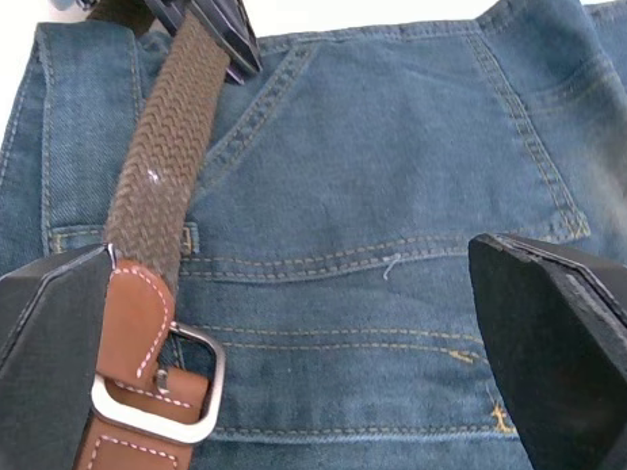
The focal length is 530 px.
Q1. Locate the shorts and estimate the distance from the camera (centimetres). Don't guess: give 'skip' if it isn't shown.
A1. (412, 236), 22.6 centimeters

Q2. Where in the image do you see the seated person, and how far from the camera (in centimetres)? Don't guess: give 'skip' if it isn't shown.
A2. skip

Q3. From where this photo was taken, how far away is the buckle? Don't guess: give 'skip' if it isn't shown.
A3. About 13.4 centimeters from the camera.

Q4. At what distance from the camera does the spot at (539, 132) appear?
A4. The camera is 28.5 centimeters from the spot at (539, 132).

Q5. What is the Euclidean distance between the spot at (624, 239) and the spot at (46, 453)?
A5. Close to 26.3 centimeters.

